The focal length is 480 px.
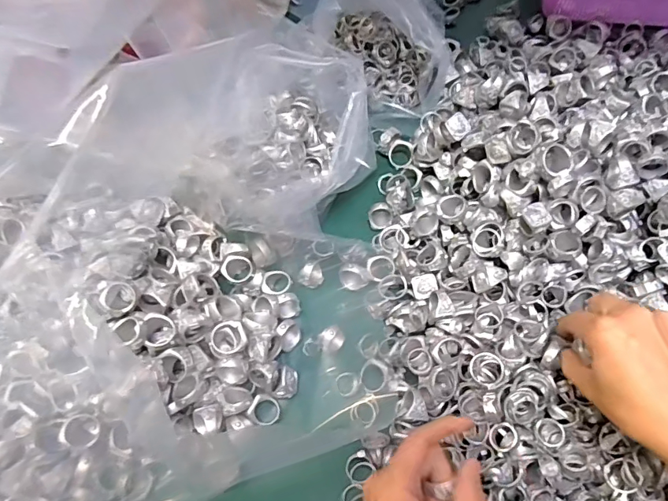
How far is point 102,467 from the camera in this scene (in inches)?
14.43

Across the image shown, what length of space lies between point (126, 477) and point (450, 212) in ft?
1.118

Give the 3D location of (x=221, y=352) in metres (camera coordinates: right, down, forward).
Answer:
(-0.089, 0.084, 0.394)

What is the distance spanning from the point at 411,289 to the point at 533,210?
12.0cm

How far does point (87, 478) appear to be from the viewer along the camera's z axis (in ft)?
1.184

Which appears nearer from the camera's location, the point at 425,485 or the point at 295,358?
the point at 425,485

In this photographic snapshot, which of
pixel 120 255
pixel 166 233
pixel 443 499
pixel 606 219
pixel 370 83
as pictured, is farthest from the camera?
pixel 370 83

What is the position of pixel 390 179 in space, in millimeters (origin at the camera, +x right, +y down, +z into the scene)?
(59, -70, 499)

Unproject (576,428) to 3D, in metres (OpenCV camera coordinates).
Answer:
(0.180, 0.132, 0.331)

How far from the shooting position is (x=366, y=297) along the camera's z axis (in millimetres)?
441

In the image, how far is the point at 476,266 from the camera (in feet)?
1.277

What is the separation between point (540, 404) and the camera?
1.104 ft

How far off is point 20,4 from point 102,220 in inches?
7.84

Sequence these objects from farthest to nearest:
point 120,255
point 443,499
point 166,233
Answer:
point 166,233 > point 120,255 > point 443,499

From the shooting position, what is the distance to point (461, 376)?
1.196 ft

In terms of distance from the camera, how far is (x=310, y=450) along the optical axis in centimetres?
37.2

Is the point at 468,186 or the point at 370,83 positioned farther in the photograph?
the point at 370,83

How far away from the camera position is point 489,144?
1.332ft

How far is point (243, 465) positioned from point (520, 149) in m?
0.335

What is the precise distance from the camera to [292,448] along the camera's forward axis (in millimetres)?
375

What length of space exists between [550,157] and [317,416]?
28.8cm

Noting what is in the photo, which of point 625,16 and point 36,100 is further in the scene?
point 625,16

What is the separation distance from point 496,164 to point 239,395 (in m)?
0.287
